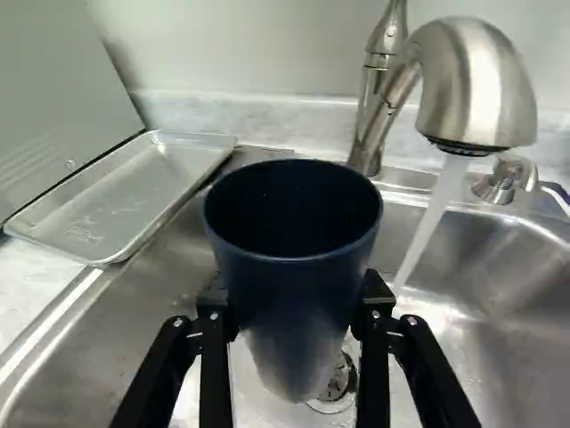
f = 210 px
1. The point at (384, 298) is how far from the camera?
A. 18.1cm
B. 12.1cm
B
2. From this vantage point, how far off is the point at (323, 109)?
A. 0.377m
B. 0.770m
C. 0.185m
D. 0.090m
A
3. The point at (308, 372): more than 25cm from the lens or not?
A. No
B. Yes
A
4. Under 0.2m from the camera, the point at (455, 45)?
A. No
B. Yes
B
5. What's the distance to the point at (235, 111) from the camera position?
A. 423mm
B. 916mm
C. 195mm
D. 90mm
A
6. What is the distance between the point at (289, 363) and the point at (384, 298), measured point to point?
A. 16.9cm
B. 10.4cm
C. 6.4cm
C
